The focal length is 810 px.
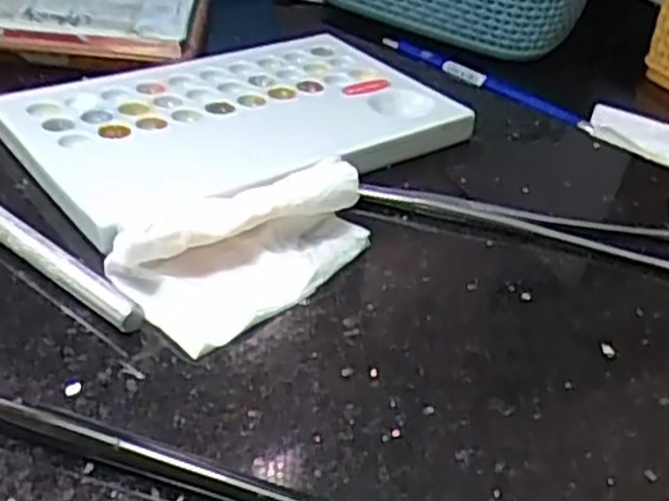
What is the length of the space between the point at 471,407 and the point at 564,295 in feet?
0.19

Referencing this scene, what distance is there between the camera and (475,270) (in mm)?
243

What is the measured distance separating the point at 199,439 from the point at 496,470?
0.219ft

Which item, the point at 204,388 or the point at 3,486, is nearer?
the point at 3,486

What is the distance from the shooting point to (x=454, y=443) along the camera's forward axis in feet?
0.61

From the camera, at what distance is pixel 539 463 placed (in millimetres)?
183

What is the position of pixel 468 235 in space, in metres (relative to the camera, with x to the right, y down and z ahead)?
(0.044, -0.005, 0.263)

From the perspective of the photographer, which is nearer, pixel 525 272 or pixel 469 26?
pixel 525 272

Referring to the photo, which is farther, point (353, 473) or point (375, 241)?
point (375, 241)

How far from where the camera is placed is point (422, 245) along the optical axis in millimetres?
253

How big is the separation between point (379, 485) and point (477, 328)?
6.3 cm

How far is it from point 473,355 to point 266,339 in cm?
5.4

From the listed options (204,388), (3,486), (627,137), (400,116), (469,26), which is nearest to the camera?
(3,486)

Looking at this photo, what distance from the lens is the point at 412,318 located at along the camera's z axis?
0.22 m

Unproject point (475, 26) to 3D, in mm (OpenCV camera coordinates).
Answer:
(76, -122, 437)

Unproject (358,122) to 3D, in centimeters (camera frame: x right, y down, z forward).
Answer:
(0.9, -4.8, 30.5)

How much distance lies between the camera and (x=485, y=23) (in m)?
0.43

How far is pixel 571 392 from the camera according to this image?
0.664ft

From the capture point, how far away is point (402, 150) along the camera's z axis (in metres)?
0.29

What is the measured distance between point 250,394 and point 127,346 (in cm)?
3.6

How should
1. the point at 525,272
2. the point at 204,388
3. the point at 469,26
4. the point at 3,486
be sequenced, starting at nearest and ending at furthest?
1. the point at 3,486
2. the point at 204,388
3. the point at 525,272
4. the point at 469,26

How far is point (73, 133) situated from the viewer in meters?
0.27

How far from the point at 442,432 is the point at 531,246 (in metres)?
0.09
